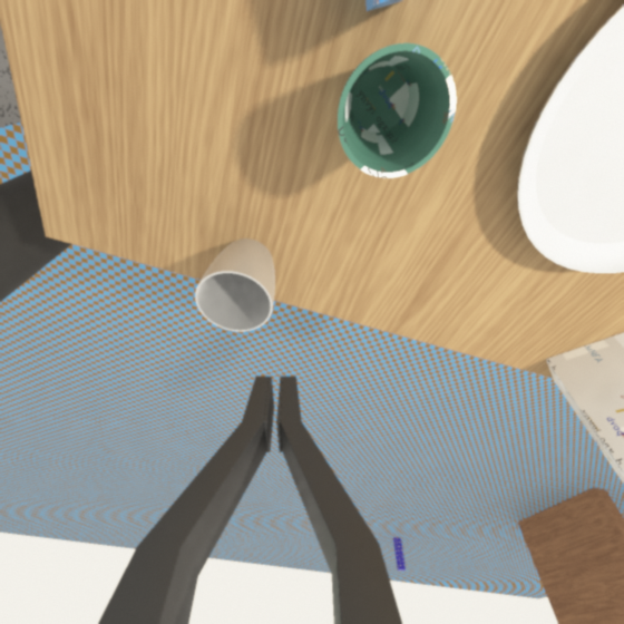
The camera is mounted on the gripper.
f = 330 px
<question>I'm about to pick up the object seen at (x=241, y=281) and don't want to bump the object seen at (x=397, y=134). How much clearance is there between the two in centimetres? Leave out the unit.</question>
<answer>8.5</answer>
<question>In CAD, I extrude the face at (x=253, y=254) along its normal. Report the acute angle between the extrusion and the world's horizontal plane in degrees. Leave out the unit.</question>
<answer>7</answer>
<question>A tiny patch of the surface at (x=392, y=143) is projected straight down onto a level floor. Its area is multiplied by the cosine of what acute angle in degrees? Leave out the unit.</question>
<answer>80</answer>
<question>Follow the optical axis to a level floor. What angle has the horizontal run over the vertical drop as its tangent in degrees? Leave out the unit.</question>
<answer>40</answer>
